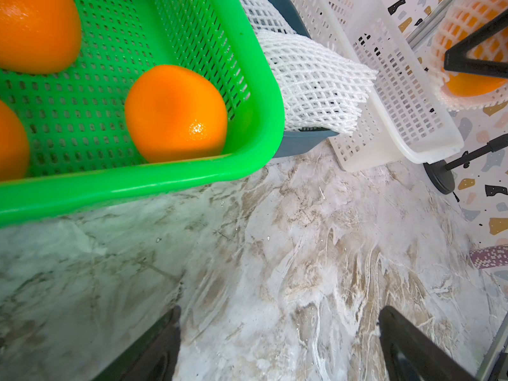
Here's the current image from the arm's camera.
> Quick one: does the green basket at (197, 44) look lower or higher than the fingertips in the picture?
The green basket at (197, 44) is higher in the picture.
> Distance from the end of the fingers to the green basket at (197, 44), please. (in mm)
The fingertips are 222 mm from the green basket at (197, 44).
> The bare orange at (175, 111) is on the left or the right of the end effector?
Going by the photo, left.
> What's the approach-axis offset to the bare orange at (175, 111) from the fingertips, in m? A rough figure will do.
Around 0.09 m to go.
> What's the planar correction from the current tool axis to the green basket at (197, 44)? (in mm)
The sideways and vertical offset from the gripper's axis to the green basket at (197, 44) is 75 mm to the left and 117 mm up.
